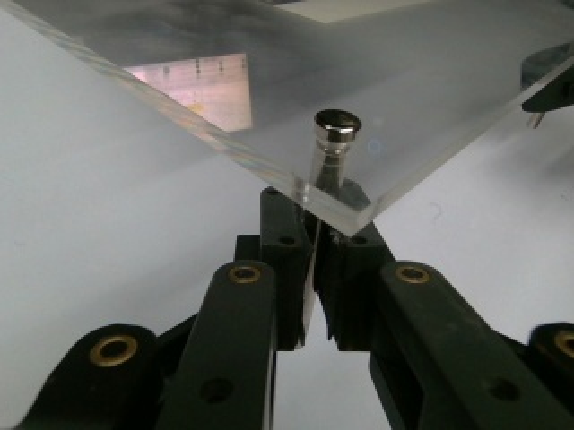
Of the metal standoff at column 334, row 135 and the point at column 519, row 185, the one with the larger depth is the point at column 519, row 185.
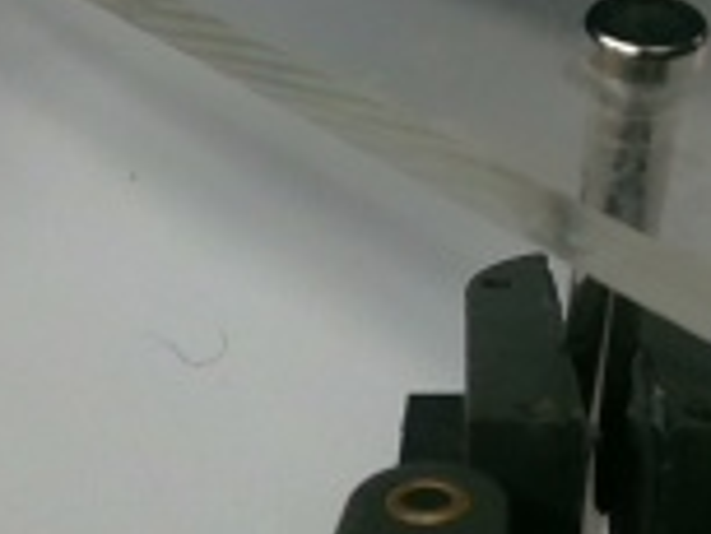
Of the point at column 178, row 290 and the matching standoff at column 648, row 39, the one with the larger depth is the point at column 178, row 290.
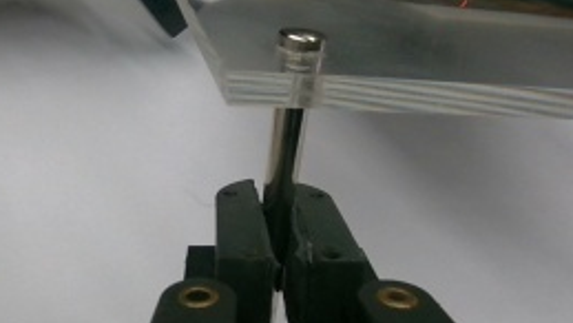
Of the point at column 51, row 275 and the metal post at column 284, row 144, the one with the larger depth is the point at column 51, row 275.
